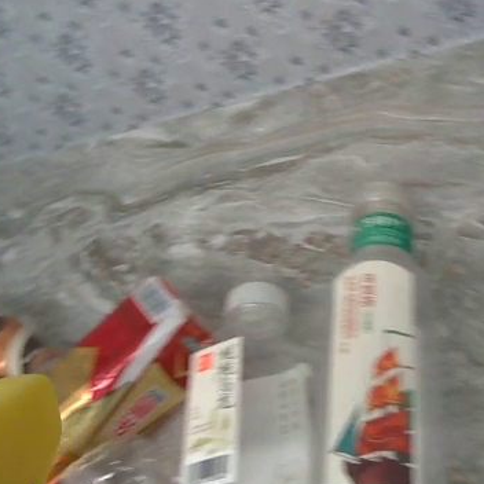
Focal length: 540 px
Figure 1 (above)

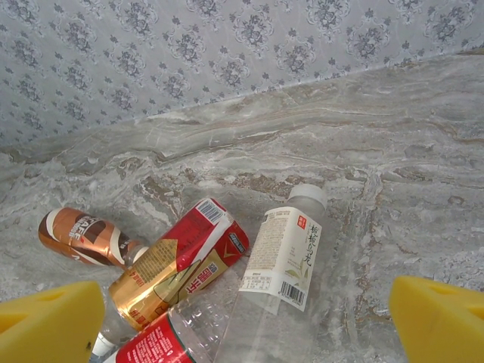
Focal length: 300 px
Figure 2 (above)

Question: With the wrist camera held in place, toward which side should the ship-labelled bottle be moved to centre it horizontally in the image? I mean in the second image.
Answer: right

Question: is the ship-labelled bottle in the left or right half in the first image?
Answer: right

